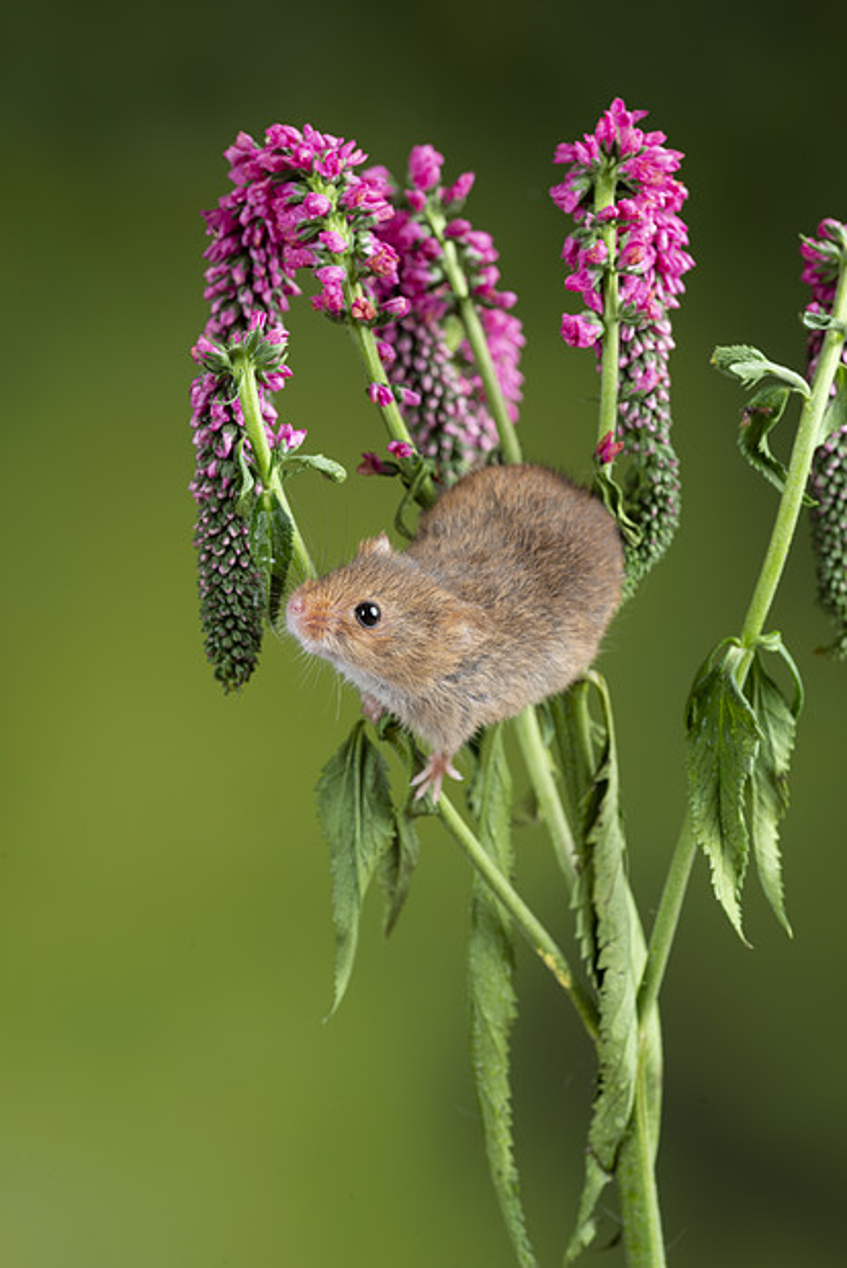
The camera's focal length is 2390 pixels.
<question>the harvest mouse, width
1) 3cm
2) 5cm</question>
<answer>1</answer>
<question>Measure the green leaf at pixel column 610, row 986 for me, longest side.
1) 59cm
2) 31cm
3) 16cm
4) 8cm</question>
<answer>4</answer>
